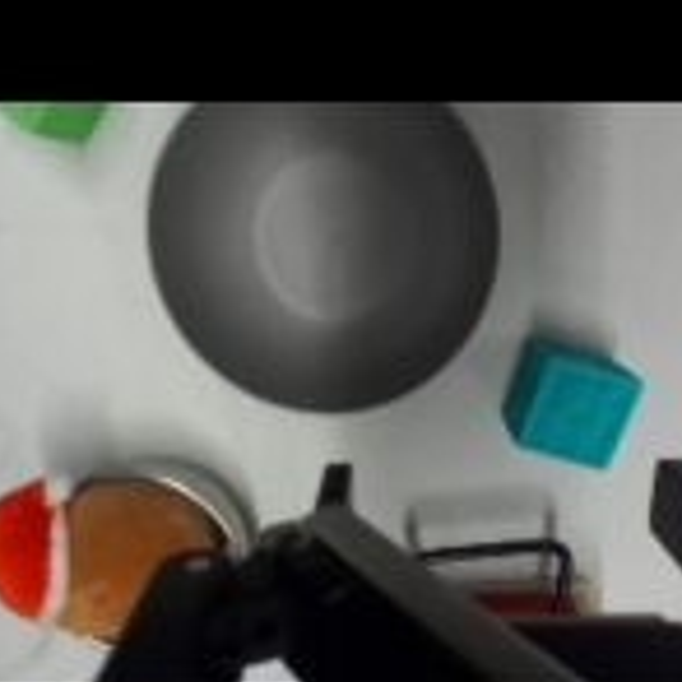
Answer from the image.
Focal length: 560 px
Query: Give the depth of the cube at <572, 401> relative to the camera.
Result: Roughly 0.292 metres from the viewpoint.
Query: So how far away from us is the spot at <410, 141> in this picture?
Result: It's 0.312 metres away.
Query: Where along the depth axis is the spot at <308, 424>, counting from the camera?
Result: The camera is 0.366 metres from the spot at <308, 424>.
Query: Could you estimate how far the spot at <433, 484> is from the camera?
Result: Around 0.364 metres.
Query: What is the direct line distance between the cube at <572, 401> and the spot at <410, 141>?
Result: About 0.165 metres.
